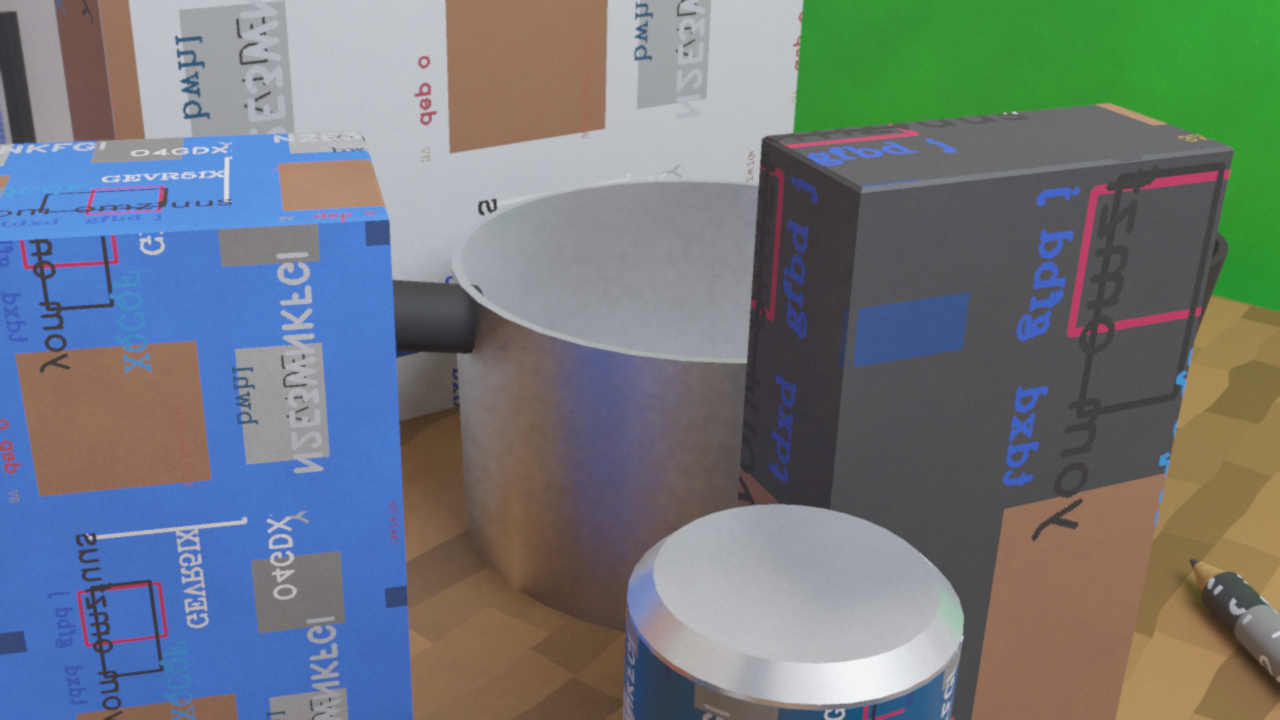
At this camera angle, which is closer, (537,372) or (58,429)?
(58,429)

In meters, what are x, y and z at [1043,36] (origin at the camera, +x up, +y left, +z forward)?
(0.178, -0.223, 0.780)

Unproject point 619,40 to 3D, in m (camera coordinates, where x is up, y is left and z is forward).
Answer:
(0.125, 0.008, 0.555)

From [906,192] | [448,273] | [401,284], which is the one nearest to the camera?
[906,192]

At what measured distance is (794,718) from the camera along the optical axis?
20.1cm

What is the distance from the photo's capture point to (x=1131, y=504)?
0.310 meters

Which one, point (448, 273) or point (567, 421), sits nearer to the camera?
point (567, 421)

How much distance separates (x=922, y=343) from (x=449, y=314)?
19.6cm

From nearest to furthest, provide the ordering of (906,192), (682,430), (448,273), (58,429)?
1. (906,192)
2. (58,429)
3. (682,430)
4. (448,273)

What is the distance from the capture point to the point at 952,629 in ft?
0.707

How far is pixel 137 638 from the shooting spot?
30.1 centimetres

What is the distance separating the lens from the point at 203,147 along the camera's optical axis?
0.317m

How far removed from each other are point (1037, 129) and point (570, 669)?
215mm

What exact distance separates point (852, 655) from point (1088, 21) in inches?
25.07

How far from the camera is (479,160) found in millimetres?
537

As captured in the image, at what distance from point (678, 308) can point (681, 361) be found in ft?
0.565

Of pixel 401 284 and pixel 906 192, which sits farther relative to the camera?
pixel 401 284

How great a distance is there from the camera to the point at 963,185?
0.257 metres

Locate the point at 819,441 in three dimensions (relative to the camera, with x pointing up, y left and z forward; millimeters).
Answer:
(-16, -35, 275)

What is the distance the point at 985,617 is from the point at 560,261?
0.268 m

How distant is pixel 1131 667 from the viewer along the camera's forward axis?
426 mm

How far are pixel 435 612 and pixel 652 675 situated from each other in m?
0.240

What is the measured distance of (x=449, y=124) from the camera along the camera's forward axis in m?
0.524
